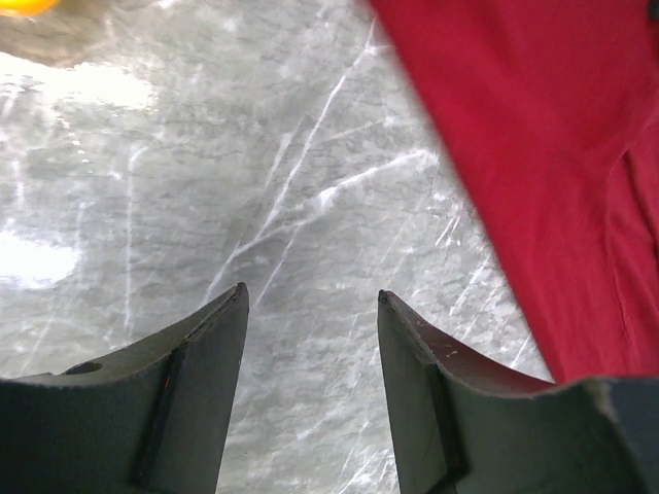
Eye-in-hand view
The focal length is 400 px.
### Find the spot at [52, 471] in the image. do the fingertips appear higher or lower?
higher

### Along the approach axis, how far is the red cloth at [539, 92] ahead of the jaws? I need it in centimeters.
20.7 cm

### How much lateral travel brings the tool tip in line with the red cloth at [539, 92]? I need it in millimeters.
right: 164 mm

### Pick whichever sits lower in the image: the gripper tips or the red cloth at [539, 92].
the gripper tips

